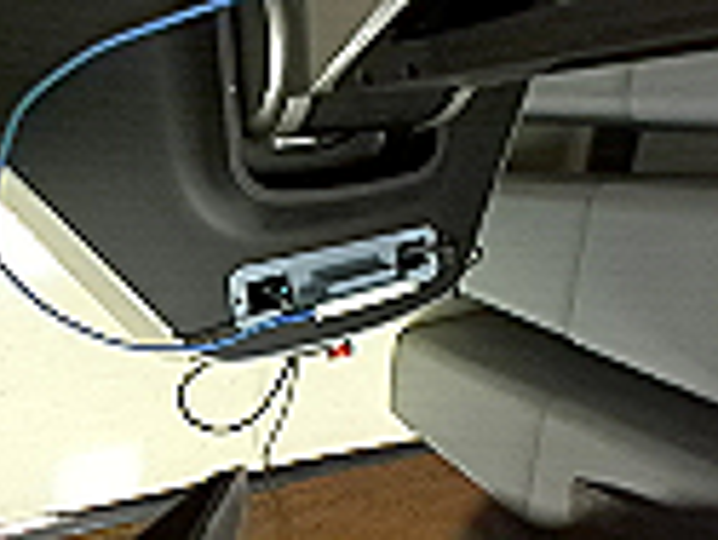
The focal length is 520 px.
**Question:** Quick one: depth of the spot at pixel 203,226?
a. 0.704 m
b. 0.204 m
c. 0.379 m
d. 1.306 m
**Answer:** c

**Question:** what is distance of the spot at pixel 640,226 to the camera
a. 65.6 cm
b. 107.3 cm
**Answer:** a

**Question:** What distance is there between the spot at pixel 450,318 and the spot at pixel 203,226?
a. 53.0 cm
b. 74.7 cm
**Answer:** b

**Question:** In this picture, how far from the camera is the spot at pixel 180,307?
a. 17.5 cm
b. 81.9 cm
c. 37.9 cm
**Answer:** c

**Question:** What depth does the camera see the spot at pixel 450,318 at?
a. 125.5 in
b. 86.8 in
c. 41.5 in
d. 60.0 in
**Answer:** c

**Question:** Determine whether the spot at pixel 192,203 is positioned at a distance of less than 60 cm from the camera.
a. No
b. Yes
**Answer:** b

